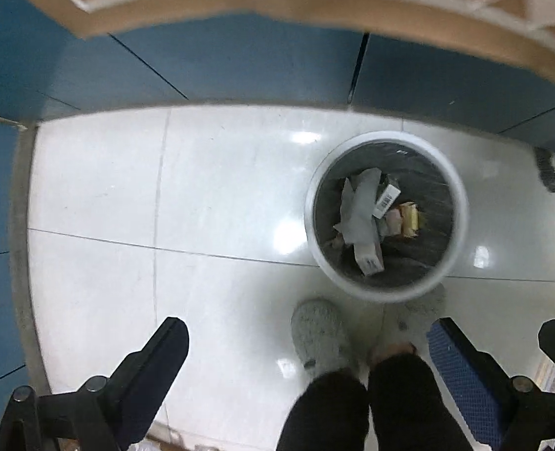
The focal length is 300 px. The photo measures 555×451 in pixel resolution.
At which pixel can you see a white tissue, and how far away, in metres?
(357,206), 0.511 metres

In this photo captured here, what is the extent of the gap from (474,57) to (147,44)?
1.449 feet

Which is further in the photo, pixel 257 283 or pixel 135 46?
pixel 257 283

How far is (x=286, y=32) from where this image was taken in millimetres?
317

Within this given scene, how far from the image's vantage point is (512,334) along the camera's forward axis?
614 millimetres

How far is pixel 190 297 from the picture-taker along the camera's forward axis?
0.714 m

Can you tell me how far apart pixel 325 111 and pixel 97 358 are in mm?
976

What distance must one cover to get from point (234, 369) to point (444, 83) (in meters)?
0.765

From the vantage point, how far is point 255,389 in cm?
69.6

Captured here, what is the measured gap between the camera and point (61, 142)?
2.542 feet

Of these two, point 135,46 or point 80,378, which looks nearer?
point 135,46

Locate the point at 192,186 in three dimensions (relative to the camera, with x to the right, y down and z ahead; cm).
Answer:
(-20.8, -9.5, 71.0)

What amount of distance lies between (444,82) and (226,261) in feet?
1.913

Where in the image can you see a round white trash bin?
[458, 238]

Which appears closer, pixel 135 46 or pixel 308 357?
pixel 135 46

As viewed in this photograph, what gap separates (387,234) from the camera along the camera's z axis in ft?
1.720

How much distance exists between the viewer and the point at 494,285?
62.3 centimetres

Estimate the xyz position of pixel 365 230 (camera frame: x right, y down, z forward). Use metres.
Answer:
(0.145, 0.007, 0.480)

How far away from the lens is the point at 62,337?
78.5cm
